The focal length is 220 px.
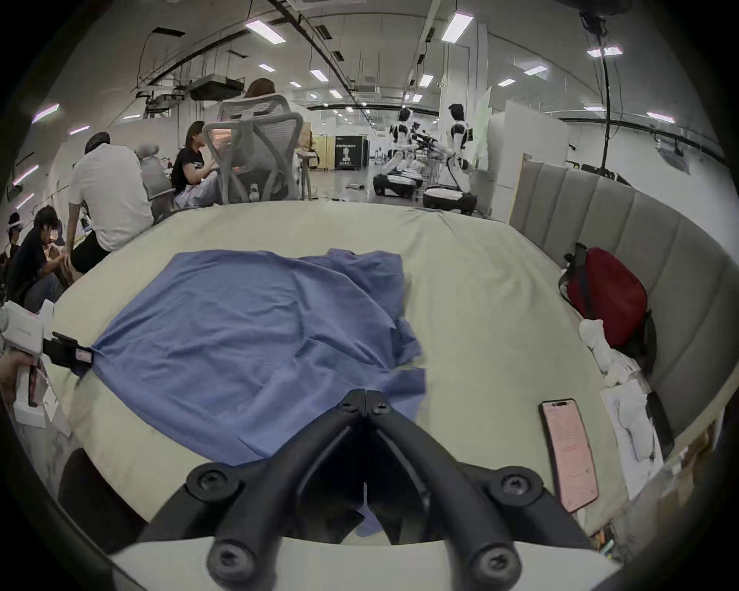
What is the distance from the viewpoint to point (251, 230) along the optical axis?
645mm

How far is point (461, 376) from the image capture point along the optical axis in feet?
0.859

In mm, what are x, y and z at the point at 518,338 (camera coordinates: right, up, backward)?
(254, -72, -315)

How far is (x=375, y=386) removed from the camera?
23.1 centimetres

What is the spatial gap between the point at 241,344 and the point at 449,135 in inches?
117.18

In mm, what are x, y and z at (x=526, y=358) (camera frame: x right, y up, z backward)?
(248, -99, -280)

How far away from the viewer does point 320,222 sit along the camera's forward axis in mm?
700

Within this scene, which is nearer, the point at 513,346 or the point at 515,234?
the point at 513,346

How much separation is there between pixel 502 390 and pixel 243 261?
1.763ft

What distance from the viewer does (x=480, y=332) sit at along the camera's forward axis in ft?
1.070

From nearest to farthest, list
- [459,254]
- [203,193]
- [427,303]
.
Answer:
[427,303] < [459,254] < [203,193]

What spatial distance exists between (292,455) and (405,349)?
23.5cm

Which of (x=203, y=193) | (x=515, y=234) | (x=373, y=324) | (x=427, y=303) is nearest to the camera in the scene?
(x=373, y=324)

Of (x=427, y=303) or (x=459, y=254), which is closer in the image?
(x=427, y=303)

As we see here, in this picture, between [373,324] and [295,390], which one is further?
[373,324]

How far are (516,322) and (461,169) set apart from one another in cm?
276.9

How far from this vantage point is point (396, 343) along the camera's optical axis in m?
0.284

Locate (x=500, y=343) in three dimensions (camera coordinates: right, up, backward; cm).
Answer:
(21.1, -7.7, -30.8)

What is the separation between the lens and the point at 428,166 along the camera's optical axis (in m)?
3.169

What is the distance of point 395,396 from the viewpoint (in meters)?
0.225

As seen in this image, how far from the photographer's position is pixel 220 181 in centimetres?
91.3

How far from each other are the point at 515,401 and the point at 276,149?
129.0 cm

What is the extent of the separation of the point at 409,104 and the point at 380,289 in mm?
8018
